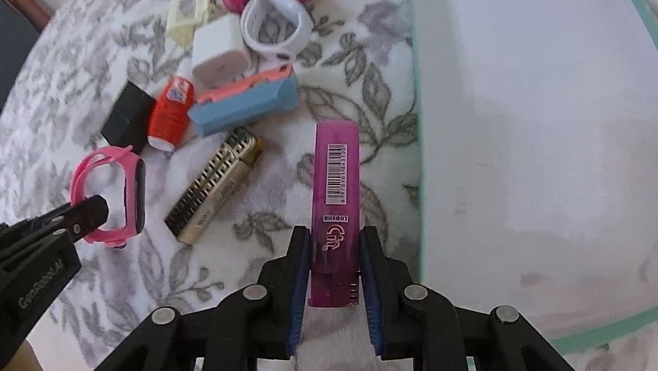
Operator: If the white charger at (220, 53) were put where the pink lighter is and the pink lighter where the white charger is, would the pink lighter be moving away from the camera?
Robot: Yes.
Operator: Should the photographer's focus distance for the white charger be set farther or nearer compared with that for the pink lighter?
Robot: Farther.
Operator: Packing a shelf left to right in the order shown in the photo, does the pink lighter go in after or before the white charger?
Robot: After.
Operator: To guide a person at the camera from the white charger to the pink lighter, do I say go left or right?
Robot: Right.
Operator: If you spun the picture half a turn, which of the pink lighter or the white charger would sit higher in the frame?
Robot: The pink lighter.
